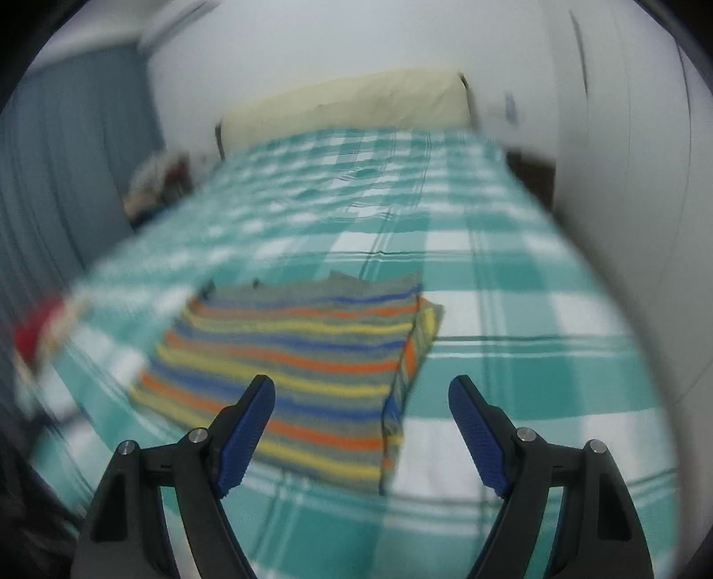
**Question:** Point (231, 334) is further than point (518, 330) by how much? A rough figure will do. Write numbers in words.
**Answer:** nine centimetres

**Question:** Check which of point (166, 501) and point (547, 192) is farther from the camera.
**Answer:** point (547, 192)

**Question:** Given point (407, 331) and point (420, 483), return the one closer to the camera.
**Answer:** point (420, 483)

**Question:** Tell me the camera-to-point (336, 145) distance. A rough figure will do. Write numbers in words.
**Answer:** one hundred twenty centimetres

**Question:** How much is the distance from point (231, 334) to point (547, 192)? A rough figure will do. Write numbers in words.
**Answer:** one hundred fifty-one centimetres

